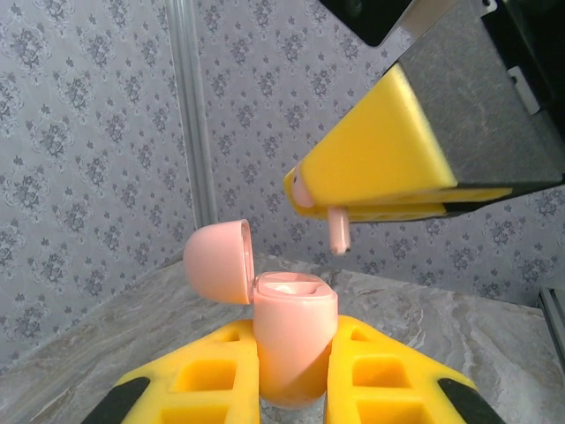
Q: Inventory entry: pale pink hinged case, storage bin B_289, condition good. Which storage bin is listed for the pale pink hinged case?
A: Bin B_289
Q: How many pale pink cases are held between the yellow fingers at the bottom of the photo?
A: There is one pale pink case between those fingers.
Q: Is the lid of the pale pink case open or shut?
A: The lid of the pale pink case is open.
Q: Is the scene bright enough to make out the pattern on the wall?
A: Yes, the scene is well lit and the floral pattern on the wall can be seen.
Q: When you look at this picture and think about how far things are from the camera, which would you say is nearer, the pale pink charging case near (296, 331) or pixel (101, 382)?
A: the pale pink charging case near (296, 331)
